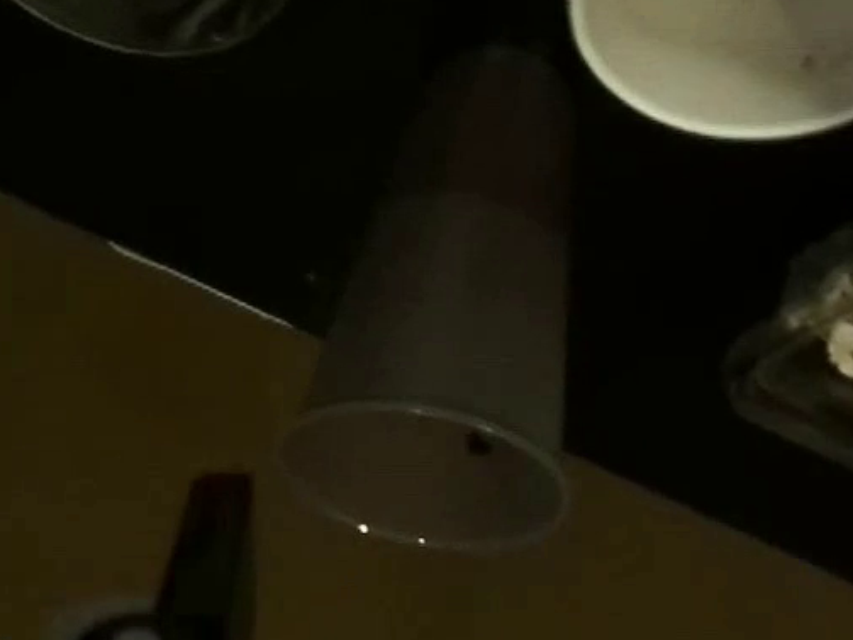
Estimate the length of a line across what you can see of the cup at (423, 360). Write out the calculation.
Actual size ~ 16.5 cm
Opposite edges: (422, 545), (426, 100)
Apparent size = sqrt((426 - 422)**2 + (545 - 100)**2) = 445 px
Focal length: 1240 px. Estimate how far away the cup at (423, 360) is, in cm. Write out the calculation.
Distance from the camera = focal length * actual size / apparent size = 1240 * 16.5 / 445 = 46.0 cm
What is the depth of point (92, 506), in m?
0.567
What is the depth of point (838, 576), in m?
0.765
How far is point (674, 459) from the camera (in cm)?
68.7
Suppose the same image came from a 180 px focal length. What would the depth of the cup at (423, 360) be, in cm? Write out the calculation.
Distance from the camera = focal length * actual size / apparent size = 180 * 16.5 / 445 = 6.7 cm
